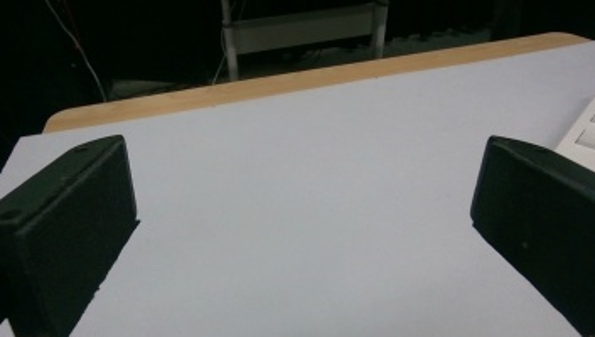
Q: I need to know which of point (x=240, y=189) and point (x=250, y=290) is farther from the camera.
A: My answer is point (x=240, y=189).
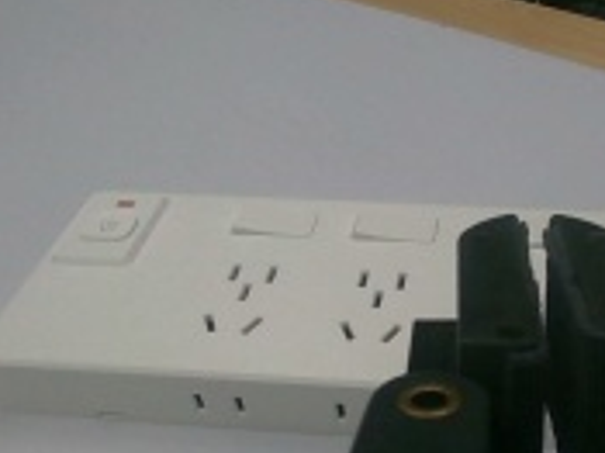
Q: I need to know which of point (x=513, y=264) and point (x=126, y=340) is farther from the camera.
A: My answer is point (x=126, y=340).
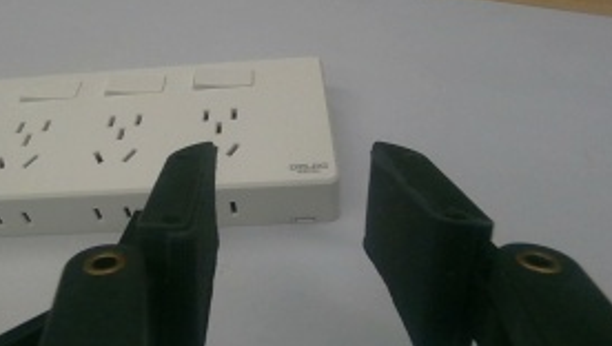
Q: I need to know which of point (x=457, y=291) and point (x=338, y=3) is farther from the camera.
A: My answer is point (x=338, y=3).
